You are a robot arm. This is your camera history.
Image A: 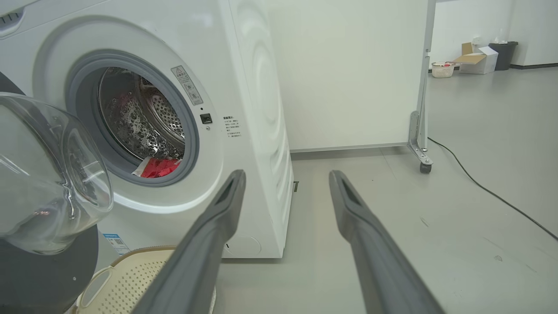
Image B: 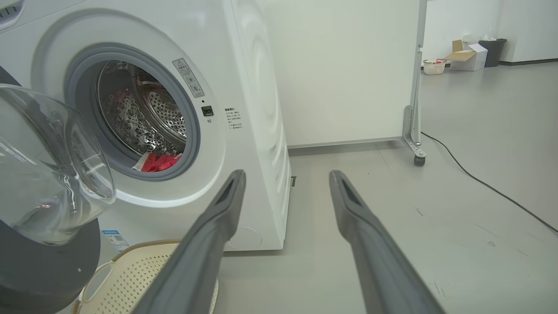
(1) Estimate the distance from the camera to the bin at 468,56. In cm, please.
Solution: That's 216.2 cm.
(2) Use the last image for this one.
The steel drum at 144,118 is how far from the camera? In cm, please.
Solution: 69.4 cm from the camera.
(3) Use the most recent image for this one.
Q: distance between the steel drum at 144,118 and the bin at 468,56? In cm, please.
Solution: That's roughly 301.3 cm.
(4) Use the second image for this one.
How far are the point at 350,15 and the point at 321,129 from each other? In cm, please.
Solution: I'd say 47.4 cm.
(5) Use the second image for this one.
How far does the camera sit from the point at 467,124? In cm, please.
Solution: Looks like 123.3 cm.
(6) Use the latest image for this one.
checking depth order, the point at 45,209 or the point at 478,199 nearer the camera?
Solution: It's the point at 45,209.
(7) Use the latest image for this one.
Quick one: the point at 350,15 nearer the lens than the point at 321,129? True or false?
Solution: True
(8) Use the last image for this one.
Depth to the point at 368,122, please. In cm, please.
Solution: I'd say 103.7 cm.
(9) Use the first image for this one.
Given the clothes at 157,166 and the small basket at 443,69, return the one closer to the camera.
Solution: The clothes, I think.
